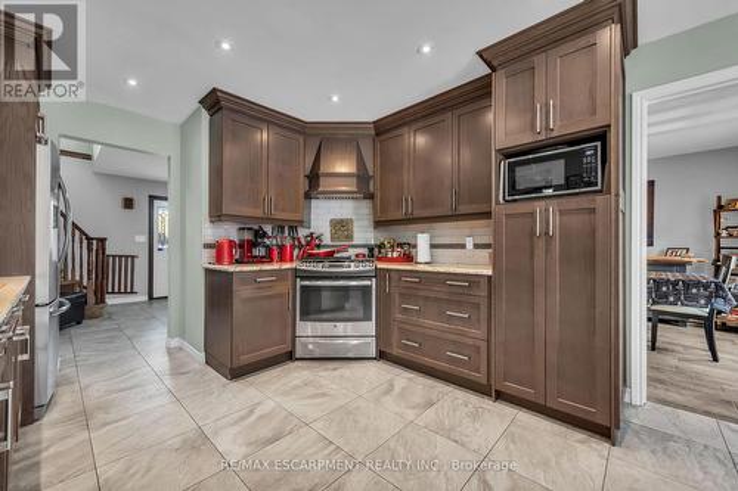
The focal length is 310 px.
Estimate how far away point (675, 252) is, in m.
4.699
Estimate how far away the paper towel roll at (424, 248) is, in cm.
315.2
